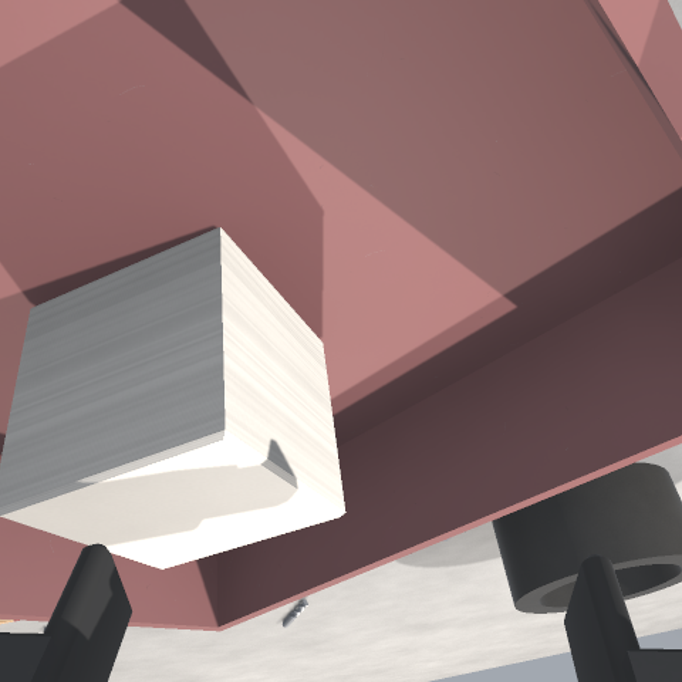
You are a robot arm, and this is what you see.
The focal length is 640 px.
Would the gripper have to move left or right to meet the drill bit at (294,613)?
Left
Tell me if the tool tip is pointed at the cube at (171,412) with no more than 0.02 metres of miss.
No
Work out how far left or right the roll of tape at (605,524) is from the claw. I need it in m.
Right: 0.116 metres
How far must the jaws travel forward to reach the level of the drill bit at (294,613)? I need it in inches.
7.9 inches
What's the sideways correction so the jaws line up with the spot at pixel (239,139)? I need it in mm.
Left: 25 millimetres
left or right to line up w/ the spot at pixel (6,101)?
Left
